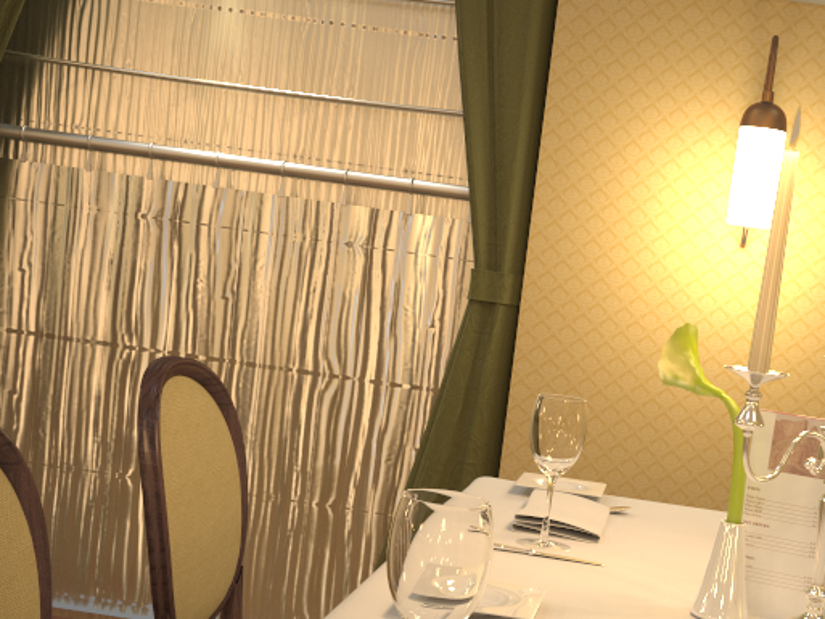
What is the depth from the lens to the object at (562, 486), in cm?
265.2
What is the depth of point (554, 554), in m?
2.10
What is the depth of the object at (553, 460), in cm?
216.7
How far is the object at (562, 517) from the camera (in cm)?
238.4
